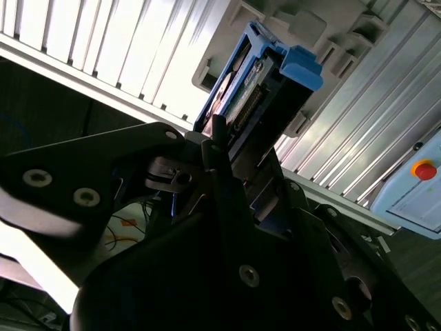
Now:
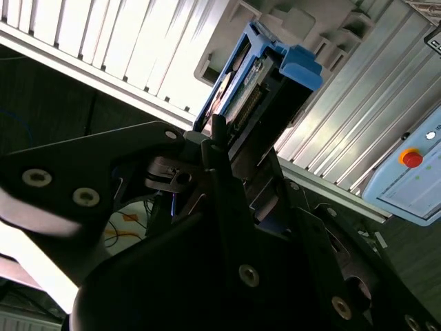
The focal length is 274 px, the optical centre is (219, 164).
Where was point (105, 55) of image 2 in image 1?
[96, 60]
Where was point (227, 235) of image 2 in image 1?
on the gripper
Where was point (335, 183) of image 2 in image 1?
[342, 195]
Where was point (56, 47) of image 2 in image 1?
[44, 51]
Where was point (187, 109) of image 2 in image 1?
[184, 117]
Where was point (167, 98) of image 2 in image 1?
[163, 106]
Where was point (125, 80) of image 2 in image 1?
[118, 87]
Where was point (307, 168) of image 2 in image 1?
[312, 179]
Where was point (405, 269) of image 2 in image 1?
[409, 273]
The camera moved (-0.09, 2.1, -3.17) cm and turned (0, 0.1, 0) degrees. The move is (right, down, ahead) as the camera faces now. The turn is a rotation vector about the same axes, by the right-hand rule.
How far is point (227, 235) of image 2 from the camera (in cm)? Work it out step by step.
Same point in image 1: it moves with the camera, so can't triangulate
Depth by eye: about 7.7 cm
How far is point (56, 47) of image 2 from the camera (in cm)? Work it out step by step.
Same point in image 1: (44, 51)
Lens distortion: small
Corrected for the turn = (44, 51) rotated by (0, -0.1, 0) degrees = (43, 51)
Shift in x = 43 - 56 = -13 px
Pixels from centre = 43 - 219 = -176 px
Depth = (focal length * move right - pixels from centre * move ahead) / shift = (274 * (-0.09) - (-176) * (-3.17)) / (-13) = (-24.66 - 557.92) / (-13) = -582.58 / (-13) = 44.8 cm
